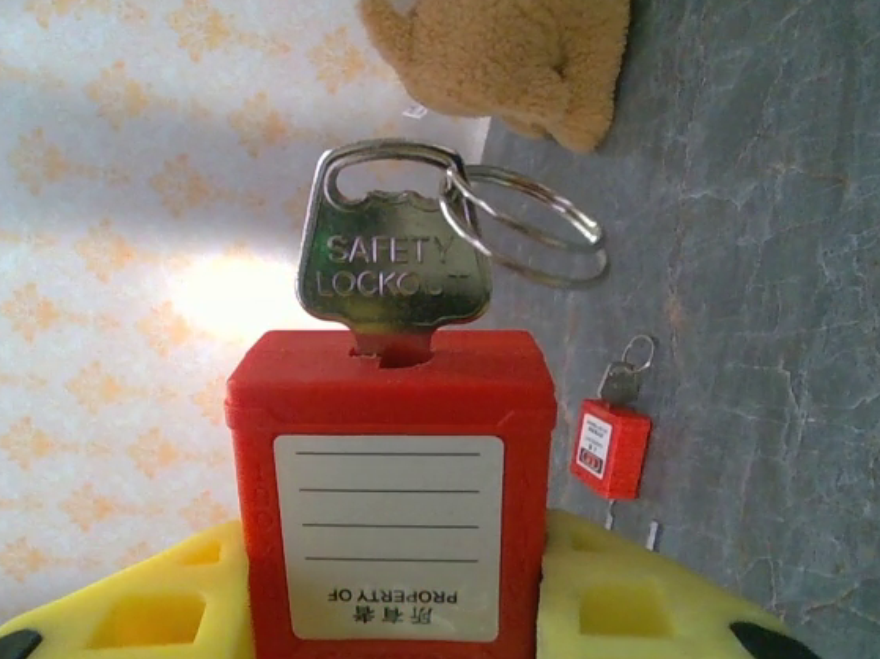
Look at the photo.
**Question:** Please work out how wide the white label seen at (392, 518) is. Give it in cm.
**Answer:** 2.6cm

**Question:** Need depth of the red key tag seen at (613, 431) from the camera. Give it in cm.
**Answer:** 32.5cm

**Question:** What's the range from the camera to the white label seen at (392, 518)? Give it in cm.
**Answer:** 7.3cm

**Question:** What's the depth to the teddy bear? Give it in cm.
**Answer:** 35.9cm

